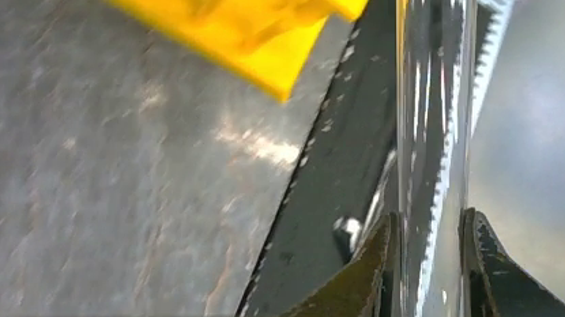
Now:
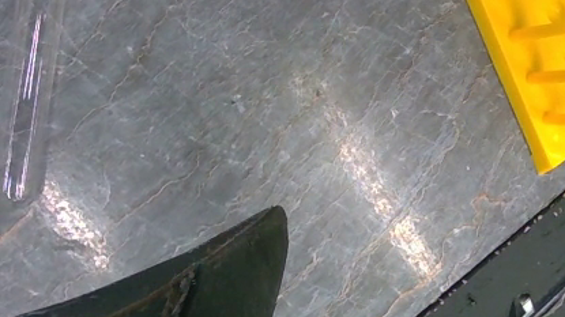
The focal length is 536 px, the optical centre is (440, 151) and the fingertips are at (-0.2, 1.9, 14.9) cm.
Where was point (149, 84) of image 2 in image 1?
out of view
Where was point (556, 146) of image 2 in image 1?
[277, 67]
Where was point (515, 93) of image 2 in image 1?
[198, 45]
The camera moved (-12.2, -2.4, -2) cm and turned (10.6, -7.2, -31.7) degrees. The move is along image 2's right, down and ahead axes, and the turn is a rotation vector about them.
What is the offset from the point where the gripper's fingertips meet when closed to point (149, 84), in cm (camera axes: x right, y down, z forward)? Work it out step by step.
In image 1: out of view, so can't triangulate
Estimated depth ≈ 27.8 cm
Right of the camera ≈ -15.3 cm
Down from the camera ≈ -3.5 cm
From the fingertips = (right, down, depth) − fingertips = (-15.3, -3.5, 27.8) − (-0.2, 1.9, 14.9) = (-15.1, -5.4, 12.9) cm
Between the fingers? no
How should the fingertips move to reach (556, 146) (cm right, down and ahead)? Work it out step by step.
In image 1: (277, 67)
Lens distortion: small
With the camera's turn undone = (277, 67) rotated by (-10.6, 7.2, 31.7) degrees = (387, 111)
Disparity in x = 387 − 556 = -169 px
Pixels from centre = 387 − 440 = -53 px
Depth = (focal length × move right − pixels from centre × move ahead) ÷ disparity = (536 × (-12.2) − (-53) × (-2)) ÷ (-169) = (-6539.2 − 106) ÷ (-169) = -6645.2 ÷ (-169) = 39.3 cm
Right of the camera = (x − centre x) × depth ÷ focal length = (556 − 440) × 39.3 ÷ 536 = 8.5 cm
Down from the camera = (y − centre y) × depth ÷ focal length = (146 − 151) × 39.3 ÷ 536 = -0.4 cm
From the fingertips = (right, down, depth) − fingertips = (8.5, -0.4, 39.3) − (-0.2, 1.9, 14.9) = (8.7, -2.3, 24.4) cm
Between the fingers? no
